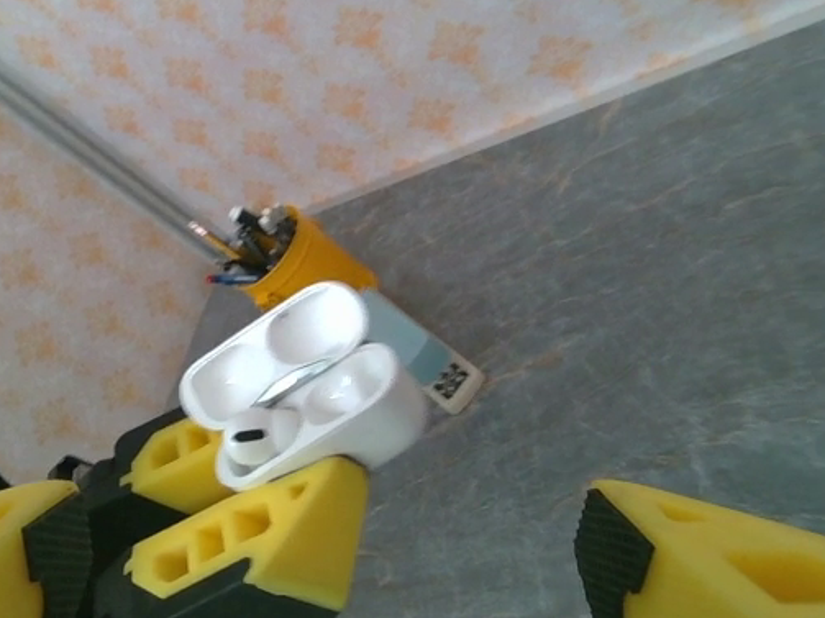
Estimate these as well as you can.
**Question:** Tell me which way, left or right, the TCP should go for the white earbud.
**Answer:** Left.

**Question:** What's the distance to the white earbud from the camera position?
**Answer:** About 172 mm.

